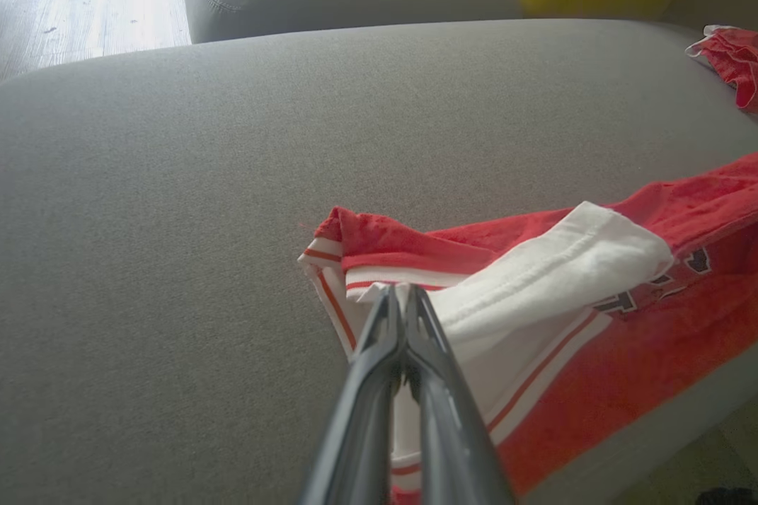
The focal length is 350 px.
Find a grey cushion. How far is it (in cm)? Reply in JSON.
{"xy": [226, 18], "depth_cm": 48.9}
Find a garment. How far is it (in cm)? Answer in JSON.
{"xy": [686, 318], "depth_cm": 23.0}
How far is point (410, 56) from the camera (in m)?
0.353
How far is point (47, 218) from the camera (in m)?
0.214
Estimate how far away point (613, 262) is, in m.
0.137
